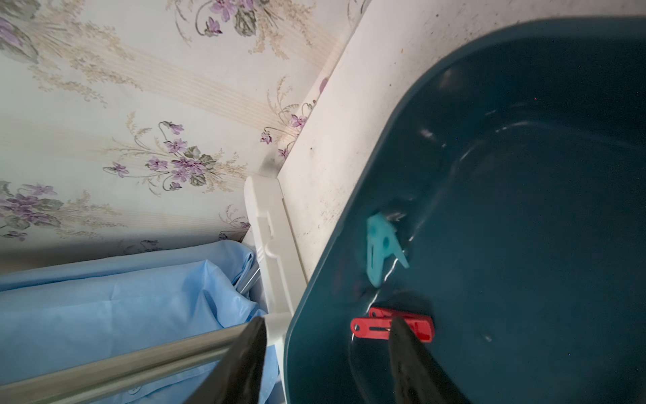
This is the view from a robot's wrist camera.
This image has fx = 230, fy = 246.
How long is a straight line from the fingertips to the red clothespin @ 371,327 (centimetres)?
around 8.5 cm
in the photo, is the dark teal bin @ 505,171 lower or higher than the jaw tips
higher
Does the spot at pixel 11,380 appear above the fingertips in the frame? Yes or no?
no
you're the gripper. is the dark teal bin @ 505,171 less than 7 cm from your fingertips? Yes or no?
no
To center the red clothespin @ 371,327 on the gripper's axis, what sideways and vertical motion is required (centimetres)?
right by 3.3 cm / down by 6.3 cm
